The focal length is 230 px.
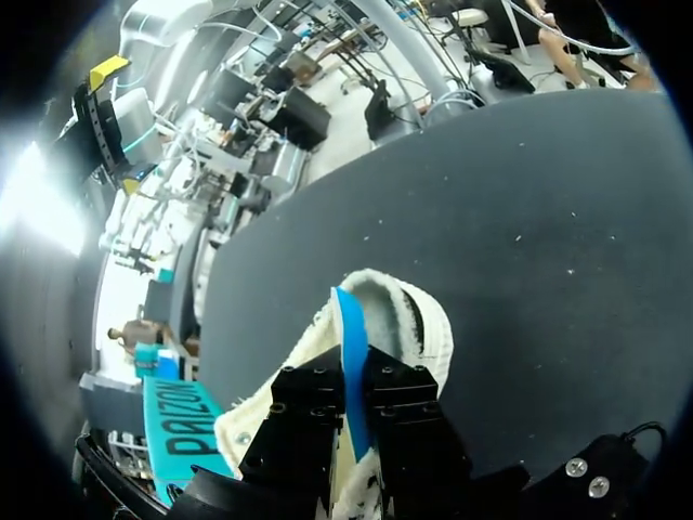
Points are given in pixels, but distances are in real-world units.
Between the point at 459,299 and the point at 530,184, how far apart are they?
94 millimetres

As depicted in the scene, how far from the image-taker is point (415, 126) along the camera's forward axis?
79.2 cm

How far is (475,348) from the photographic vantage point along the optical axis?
4.54 inches

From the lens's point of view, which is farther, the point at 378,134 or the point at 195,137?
the point at 195,137

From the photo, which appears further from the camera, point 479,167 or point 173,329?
point 173,329

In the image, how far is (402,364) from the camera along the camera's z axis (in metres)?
0.088

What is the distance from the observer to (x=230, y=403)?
293 millimetres

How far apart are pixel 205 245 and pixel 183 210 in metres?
3.380

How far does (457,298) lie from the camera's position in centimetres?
13.2

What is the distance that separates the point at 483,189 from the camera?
137mm

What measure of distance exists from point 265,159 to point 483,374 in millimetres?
1999

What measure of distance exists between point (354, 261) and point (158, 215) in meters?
3.242

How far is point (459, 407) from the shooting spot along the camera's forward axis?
4.27 inches

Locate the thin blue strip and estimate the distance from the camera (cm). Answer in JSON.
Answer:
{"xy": [351, 342], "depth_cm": 10.1}

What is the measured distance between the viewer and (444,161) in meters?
0.164

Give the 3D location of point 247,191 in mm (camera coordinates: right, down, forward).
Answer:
(-1021, -728, 1968)

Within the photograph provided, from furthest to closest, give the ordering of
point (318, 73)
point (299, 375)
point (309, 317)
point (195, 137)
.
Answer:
point (318, 73), point (195, 137), point (309, 317), point (299, 375)

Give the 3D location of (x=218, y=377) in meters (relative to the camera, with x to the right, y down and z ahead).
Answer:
(-0.259, 0.213, 0.347)
